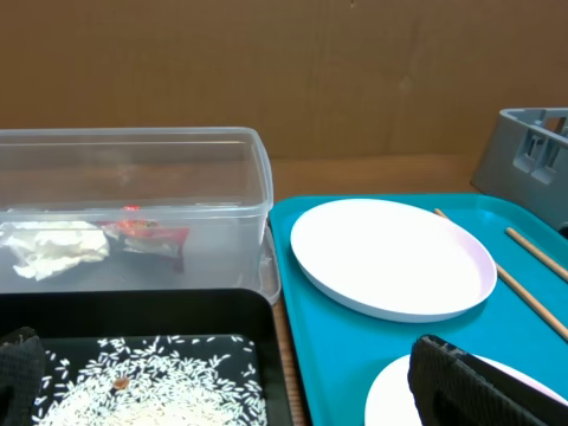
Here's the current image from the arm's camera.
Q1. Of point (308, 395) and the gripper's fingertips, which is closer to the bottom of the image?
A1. point (308, 395)

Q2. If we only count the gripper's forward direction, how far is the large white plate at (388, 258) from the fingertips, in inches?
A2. 10.0 inches

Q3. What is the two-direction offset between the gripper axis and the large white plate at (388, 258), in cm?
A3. 16.1 centimetres to the right and 13.7 centimetres down

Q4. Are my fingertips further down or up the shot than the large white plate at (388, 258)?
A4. down

